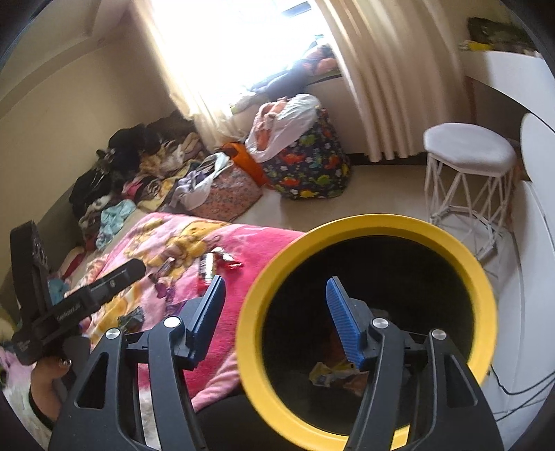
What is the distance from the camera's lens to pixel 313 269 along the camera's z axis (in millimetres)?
271

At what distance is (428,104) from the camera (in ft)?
2.500

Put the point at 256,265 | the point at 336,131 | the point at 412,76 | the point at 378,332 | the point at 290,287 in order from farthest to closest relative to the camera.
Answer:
the point at 336,131
the point at 412,76
the point at 256,265
the point at 290,287
the point at 378,332

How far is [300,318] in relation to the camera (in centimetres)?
27.2

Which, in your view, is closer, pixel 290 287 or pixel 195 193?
pixel 290 287

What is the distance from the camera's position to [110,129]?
1732mm

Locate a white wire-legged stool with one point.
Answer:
[468, 149]

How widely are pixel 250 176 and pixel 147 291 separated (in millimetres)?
1392

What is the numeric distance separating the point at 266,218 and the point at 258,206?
7.67 inches

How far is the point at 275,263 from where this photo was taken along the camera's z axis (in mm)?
257

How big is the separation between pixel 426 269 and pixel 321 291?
149mm

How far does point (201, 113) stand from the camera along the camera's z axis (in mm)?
1564

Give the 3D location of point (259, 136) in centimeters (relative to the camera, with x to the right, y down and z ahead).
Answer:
(-9.8, -52.7, 114.9)

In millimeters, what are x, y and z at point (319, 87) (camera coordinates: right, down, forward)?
(272, -884, 1117)

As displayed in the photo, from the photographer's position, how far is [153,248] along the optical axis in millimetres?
555

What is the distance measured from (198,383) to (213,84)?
6.305 ft

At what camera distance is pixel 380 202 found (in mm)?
1050

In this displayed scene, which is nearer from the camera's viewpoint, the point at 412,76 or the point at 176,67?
the point at 412,76
